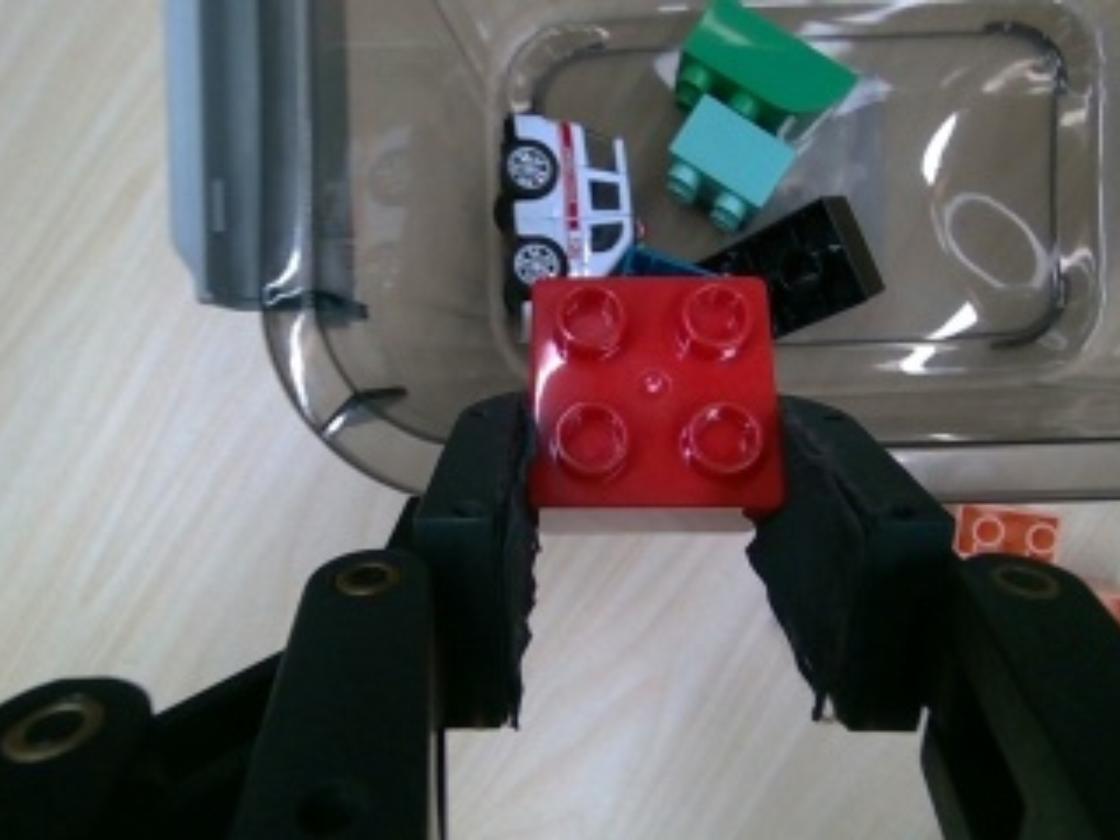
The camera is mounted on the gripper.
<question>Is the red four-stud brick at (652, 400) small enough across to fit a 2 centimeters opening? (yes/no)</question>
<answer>no</answer>
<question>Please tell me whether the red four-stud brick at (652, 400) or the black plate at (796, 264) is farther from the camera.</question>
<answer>the black plate</answer>
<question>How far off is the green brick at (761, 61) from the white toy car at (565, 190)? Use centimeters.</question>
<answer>6.7 centimeters</answer>
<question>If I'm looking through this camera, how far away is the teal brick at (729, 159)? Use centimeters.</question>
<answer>21.5 centimeters</answer>
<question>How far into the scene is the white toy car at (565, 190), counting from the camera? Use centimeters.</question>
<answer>21.3 centimeters</answer>
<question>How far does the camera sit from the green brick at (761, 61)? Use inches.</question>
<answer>8.4 inches</answer>
